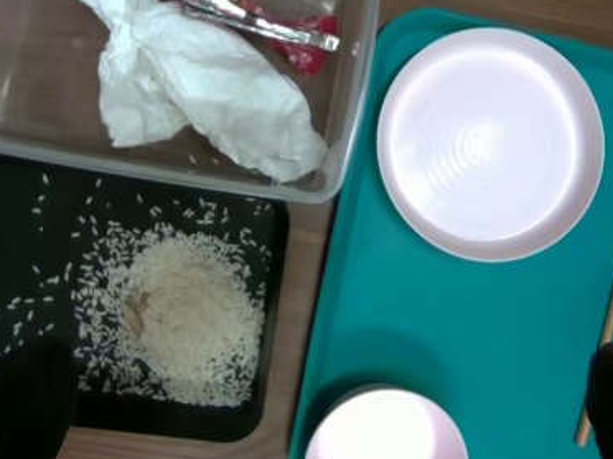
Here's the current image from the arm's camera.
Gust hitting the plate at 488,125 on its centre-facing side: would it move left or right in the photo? Right.
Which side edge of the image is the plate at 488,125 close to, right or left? Right.
